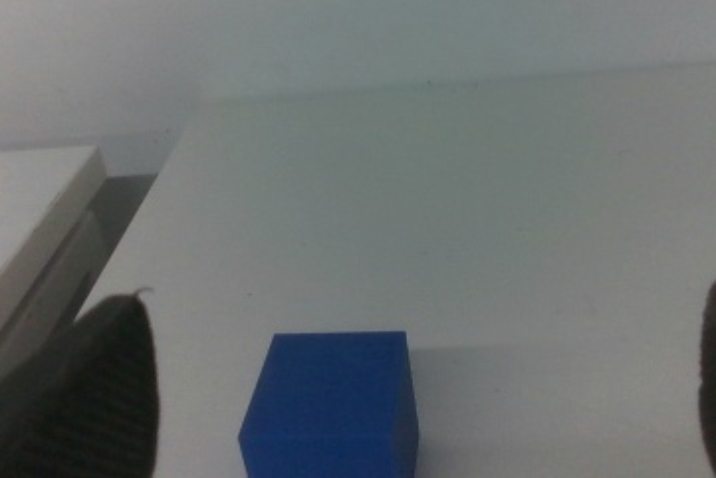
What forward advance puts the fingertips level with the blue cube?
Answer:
14.2 cm
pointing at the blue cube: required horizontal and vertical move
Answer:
left: 2.6 cm / down: 12.6 cm
